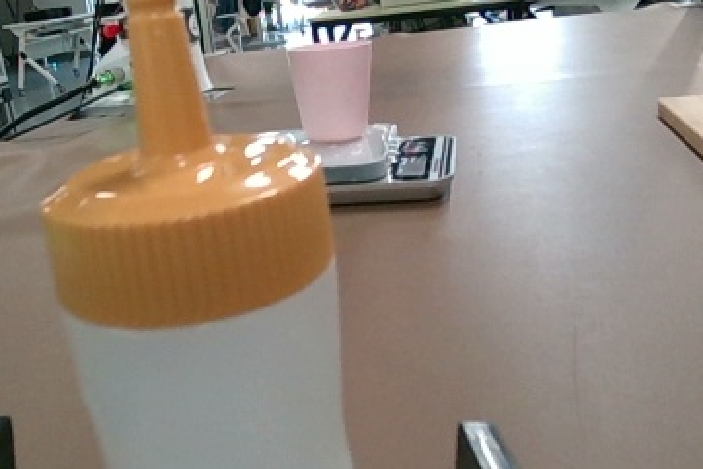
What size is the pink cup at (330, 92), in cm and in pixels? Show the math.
True size ≈ 8.6 cm
Opposite edges: (330, 43), (330, 141)
Apparent size = 141 − 43 = 98 px
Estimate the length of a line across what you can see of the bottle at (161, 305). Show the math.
True size ≈ 4.7 cm
Opposite edges: (67, 320), (335, 278)
Apparent size = √((335 − 67)² + (320 − 278)²) = 271 px
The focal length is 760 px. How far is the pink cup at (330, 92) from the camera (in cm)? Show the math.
Distance = focal length × true size / apparent size = 760 × 8.6 / 98 = 66.7 cm
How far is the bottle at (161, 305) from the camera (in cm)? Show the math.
Distance = focal length × true size / apparent size = 760 × 4.7 / 271 = 13.2 cm
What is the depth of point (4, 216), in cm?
71.2
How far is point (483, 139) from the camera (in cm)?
76.9
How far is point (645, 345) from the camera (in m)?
0.354
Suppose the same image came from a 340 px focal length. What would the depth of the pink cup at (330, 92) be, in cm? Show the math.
Distance = focal length × true size / apparent size = 340 × 8.6 / 98 = 29.8 cm
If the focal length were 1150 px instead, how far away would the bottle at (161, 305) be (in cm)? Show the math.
Distance = focal length × true size / apparent size = 1150 × 4.7 / 271 = 19.9 cm
